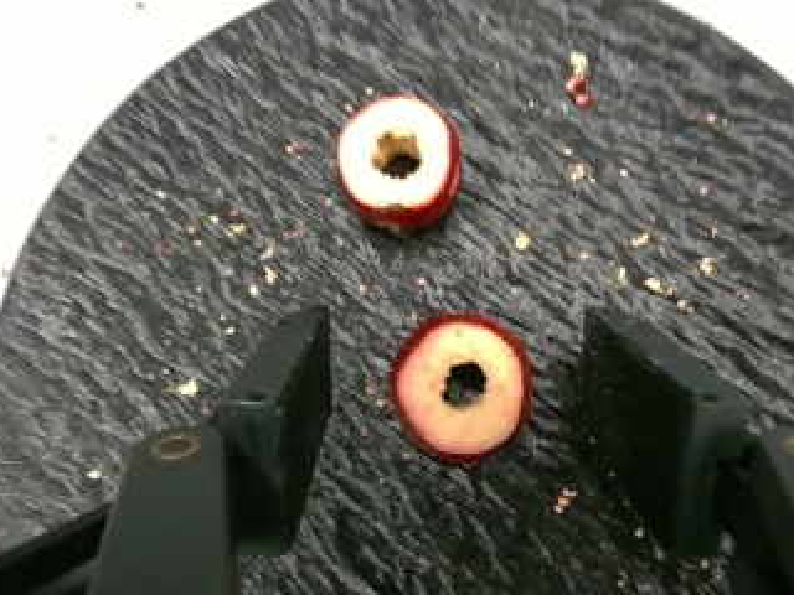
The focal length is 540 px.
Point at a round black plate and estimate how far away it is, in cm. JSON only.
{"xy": [145, 303], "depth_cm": 14.0}
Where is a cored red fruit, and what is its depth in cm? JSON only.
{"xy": [457, 378], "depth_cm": 11.3}
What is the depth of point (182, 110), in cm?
14.2
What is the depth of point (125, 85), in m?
0.171
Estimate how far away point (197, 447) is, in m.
0.063
